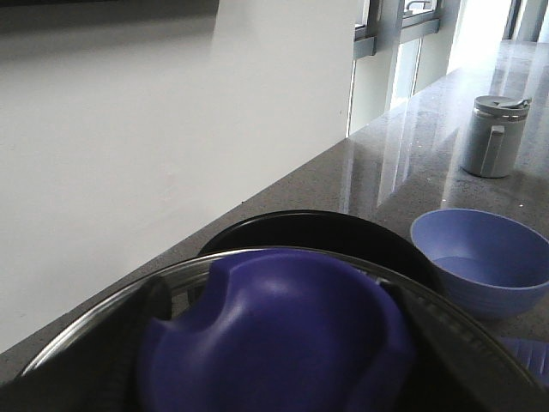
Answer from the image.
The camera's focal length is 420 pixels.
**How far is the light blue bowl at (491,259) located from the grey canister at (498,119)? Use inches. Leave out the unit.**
11.5

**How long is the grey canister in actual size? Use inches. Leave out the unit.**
5.5

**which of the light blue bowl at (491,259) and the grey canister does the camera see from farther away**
grey canister

